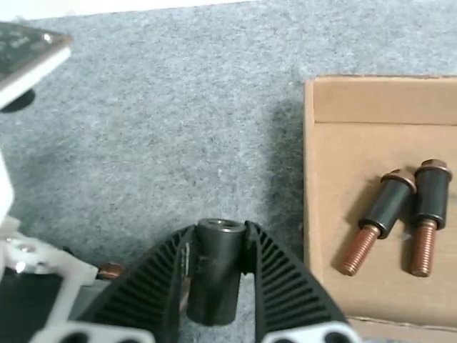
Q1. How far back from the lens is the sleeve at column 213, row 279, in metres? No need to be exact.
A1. The range from the camera to the sleeve at column 213, row 279 is 0.12 metres.

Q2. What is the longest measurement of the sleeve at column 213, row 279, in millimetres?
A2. Measured along its longest side, the sleeve at column 213, row 279 is about 39 millimetres.

